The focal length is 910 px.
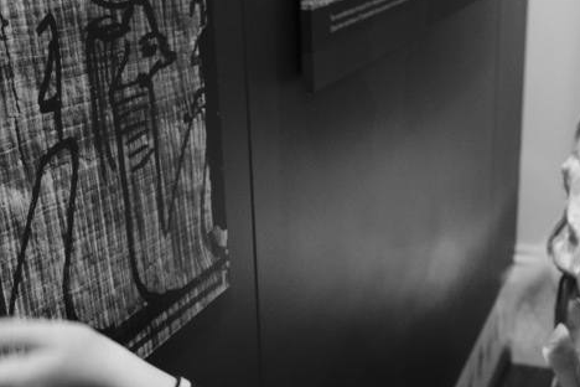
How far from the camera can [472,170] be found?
7.41 ft

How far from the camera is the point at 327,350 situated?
1.35 meters

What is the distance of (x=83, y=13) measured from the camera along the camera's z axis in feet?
2.29

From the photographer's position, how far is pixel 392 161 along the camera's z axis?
5.16ft

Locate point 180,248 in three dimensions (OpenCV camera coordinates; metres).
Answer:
(-0.11, 0.05, 0.88)

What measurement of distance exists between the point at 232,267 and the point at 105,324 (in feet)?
0.80

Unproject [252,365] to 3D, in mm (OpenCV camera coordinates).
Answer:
(-46, 206, 1105)

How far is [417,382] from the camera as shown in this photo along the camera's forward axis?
1.89 meters

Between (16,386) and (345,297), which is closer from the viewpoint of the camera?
(16,386)

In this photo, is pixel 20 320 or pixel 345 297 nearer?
pixel 20 320

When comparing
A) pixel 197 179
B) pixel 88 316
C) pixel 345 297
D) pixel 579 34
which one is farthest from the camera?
pixel 579 34

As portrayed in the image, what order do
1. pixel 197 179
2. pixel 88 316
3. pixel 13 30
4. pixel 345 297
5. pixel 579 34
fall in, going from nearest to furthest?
pixel 13 30 → pixel 88 316 → pixel 197 179 → pixel 345 297 → pixel 579 34

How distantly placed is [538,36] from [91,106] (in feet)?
8.04

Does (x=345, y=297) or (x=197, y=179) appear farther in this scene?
(x=345, y=297)

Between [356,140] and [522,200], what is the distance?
5.99 ft

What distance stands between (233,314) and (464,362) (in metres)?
1.45

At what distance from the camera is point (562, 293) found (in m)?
1.66

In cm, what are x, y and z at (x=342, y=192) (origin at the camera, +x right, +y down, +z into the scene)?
(8, 0, 135)

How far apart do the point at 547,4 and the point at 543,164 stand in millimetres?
522

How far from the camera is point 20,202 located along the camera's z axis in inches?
25.8

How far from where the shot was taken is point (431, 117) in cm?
179

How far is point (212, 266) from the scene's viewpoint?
0.95m

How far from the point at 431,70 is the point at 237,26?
0.86 metres
